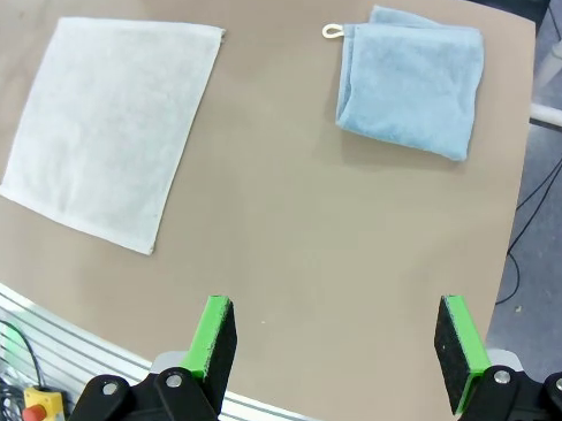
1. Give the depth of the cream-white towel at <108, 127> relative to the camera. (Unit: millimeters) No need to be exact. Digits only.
563
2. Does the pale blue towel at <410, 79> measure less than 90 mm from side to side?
nope
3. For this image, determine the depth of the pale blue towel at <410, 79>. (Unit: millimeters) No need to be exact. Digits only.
499
